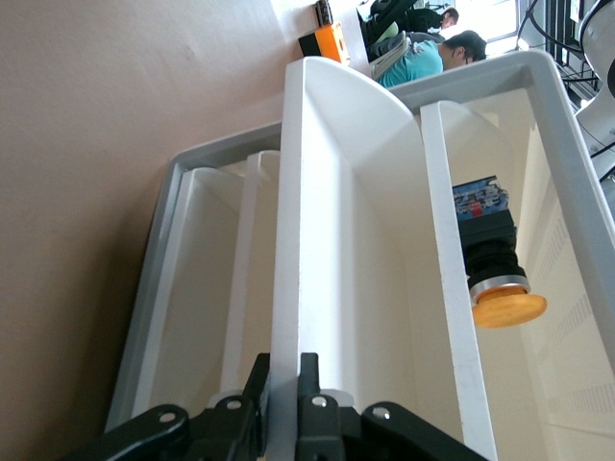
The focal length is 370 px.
The white wall at [326, 241] lies at roughly 21.7 cm from the camera.
Straight-line distance, the spot at [289, 254] to the orange-capped button at [495, 279]: 10.6 cm.
The spot at [37, 398] has a depth from the camera of 19.5 cm.
The straight-line distance between the spot at [191, 351] and the white wall at [326, 241] is 13.4 cm.
The photo places the orange-capped button at [495, 279] at a depth of 18.4 cm.
From the lens, the spot at [289, 254] is about 15.4 cm away.
Of the spot at [126, 406] and the spot at [277, 395], the one farther from the camera is the spot at [126, 406].
